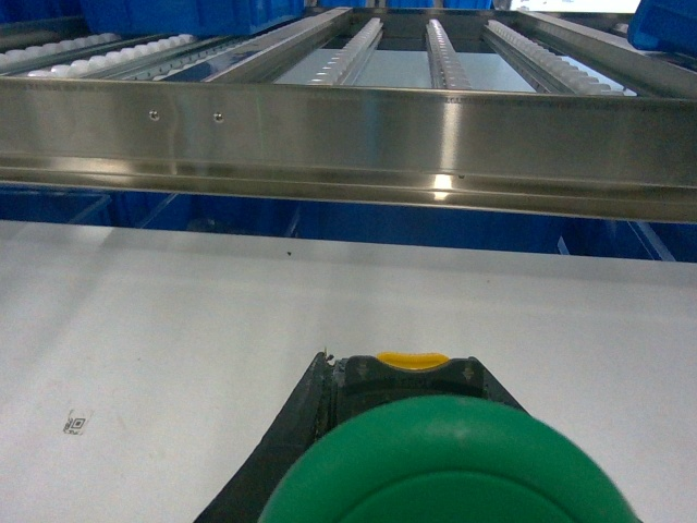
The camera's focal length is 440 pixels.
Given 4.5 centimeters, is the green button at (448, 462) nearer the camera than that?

Nope

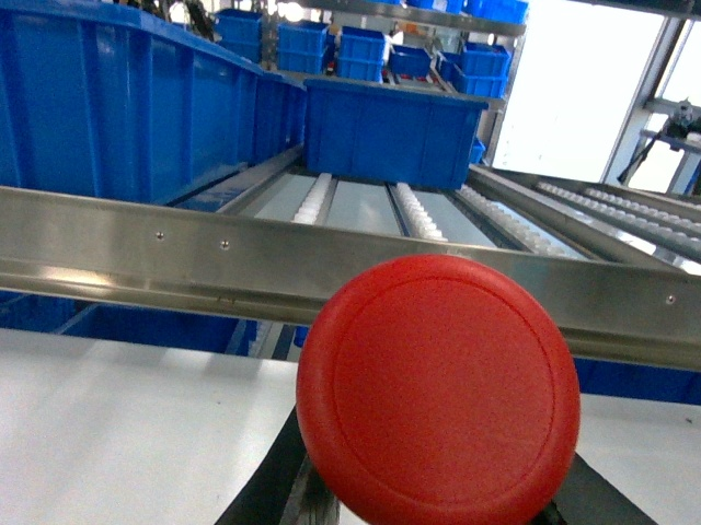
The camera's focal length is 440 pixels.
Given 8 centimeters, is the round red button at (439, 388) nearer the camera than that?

Yep

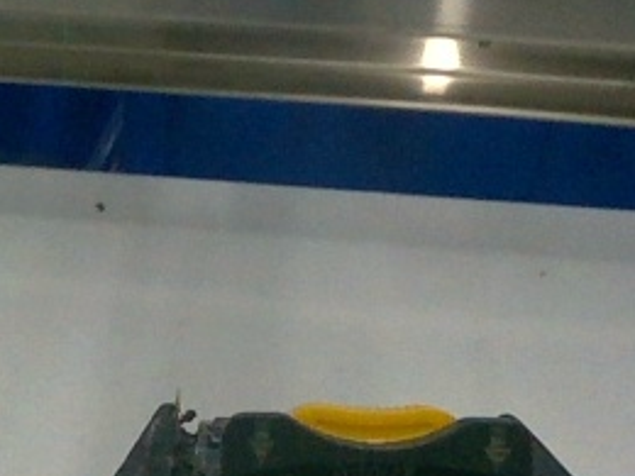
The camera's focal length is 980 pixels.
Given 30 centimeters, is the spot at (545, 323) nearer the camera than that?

Nope

